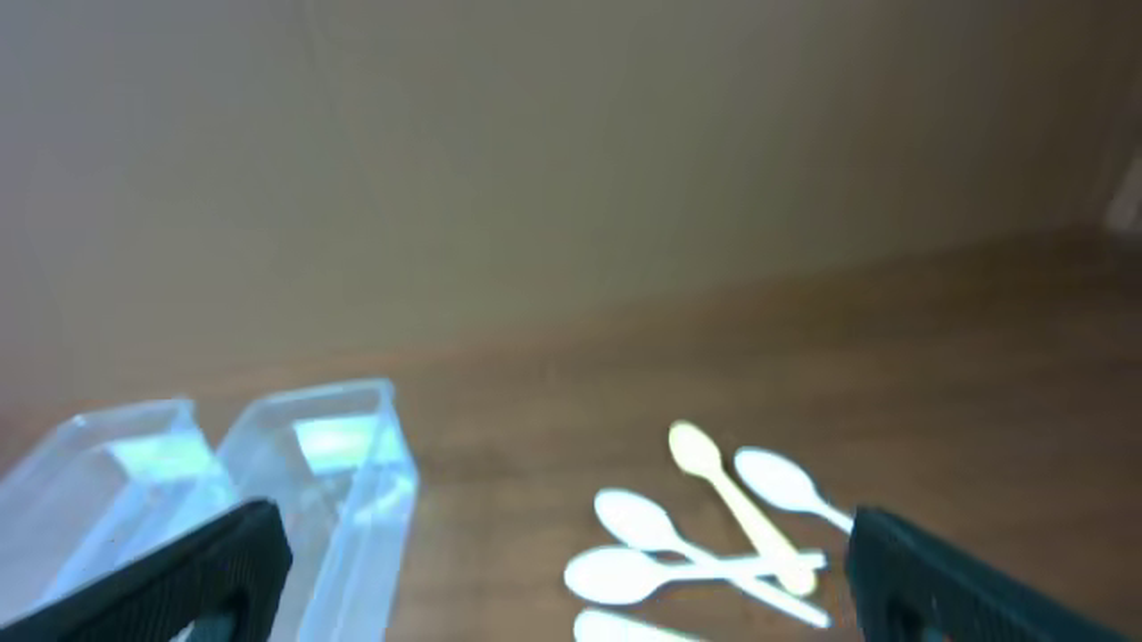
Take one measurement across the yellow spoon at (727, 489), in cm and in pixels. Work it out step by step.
Real size ≈ 16.7 cm
Endpoints: (671, 425), (812, 588)
Size in the image = √((812 − 671)² + (588 − 425)²) = 216 px
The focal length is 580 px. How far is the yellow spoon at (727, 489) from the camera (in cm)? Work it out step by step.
Depth = focal length × real size / size in the image = 580 × 16.7 / 216 = 44.8 cm
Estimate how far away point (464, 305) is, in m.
0.667
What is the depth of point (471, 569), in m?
0.429
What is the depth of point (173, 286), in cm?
64.1
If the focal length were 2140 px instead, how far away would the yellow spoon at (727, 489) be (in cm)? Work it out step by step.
Depth = focal length × real size / size in the image = 2140 × 16.7 / 216 = 165.5 cm
